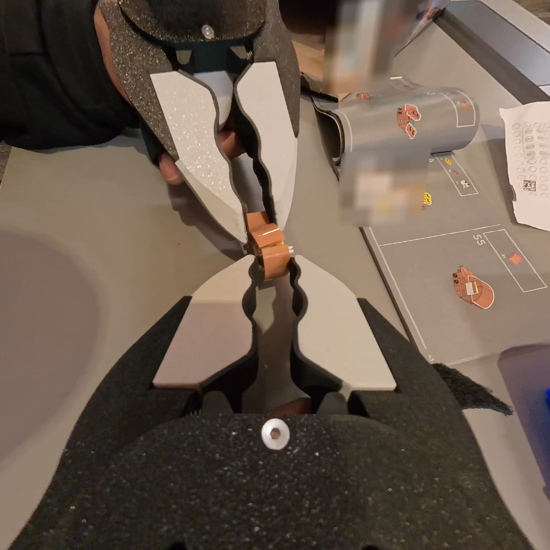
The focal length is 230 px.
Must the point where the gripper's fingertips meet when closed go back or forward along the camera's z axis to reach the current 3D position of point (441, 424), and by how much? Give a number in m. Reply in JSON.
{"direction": "back", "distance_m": 0.088}

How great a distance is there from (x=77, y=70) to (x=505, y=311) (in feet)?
1.238

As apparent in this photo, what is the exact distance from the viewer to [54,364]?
146mm

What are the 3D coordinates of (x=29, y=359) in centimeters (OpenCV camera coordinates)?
(-15.6, 5.4, 14.7)

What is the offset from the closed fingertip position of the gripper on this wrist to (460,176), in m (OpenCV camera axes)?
(0.180, -0.086, 0.080)

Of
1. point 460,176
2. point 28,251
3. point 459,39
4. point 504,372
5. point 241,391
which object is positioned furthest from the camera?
point 459,39

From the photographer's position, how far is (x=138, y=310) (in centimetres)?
16.2

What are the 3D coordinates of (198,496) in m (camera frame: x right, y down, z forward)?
(-0.014, 0.040, 0.041)

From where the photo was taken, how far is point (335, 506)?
0.133ft

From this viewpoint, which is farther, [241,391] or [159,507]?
[241,391]

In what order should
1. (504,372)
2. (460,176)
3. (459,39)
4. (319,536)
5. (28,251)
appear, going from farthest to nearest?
(459,39) → (460,176) → (28,251) → (504,372) → (319,536)

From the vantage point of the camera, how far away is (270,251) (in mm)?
132

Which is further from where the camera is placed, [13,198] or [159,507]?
[13,198]

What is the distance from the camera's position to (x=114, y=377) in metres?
0.064

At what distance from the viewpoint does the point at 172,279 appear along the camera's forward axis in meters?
0.173

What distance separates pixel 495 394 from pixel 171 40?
272mm

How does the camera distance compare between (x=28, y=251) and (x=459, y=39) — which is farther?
(x=459, y=39)

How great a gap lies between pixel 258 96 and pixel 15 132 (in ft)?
0.821

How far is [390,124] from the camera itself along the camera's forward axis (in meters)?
0.201

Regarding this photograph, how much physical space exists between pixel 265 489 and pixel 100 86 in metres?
0.283

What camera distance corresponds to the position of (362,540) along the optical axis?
37 mm

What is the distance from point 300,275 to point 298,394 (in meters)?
0.083

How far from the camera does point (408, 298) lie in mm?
171

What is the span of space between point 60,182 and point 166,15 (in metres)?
0.176

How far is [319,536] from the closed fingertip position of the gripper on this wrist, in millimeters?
119

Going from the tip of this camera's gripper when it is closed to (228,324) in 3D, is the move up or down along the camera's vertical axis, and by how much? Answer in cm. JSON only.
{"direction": "down", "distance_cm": 2.7}

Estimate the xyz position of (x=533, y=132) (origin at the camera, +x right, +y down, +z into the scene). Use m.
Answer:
(0.257, -0.142, 0.230)
